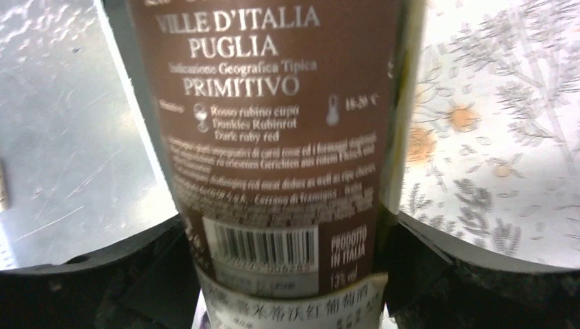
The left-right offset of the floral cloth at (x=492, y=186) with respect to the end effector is 150 millimeters right.
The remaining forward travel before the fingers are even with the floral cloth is 48 millimeters.
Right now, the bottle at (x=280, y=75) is 98 millimeters from the gripper tips.
